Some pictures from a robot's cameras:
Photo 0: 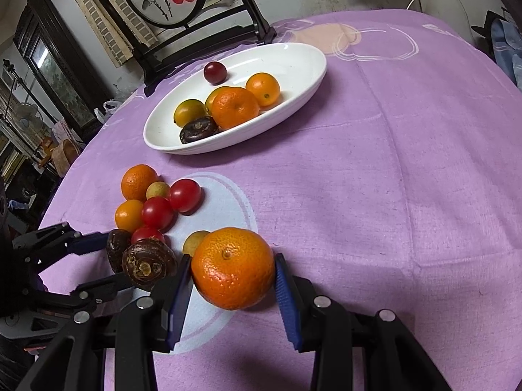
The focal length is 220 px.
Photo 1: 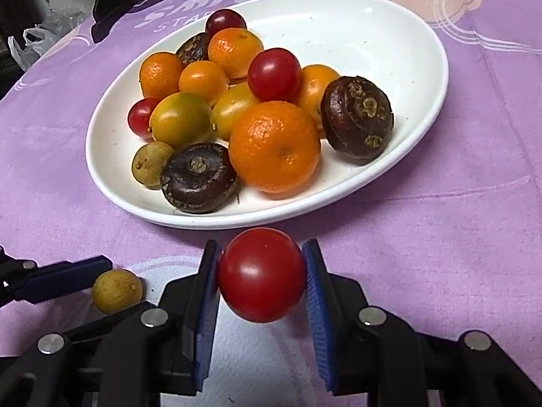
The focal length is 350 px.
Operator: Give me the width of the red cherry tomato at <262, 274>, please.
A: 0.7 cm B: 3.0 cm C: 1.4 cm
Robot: B
